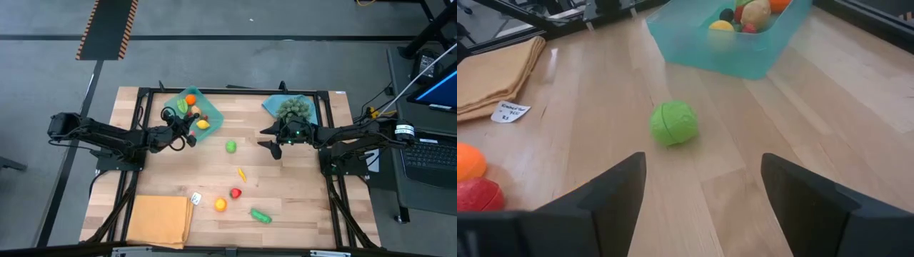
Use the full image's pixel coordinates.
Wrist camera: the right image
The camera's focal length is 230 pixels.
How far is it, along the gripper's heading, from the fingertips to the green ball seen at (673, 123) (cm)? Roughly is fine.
The remaining forward travel before the fingers are even with the green ball seen at (673, 123) is 13 cm.
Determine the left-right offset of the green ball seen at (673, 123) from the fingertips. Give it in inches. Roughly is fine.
I need to move sideways to line up with the green ball seen at (673, 123), and the move is 1 in left.
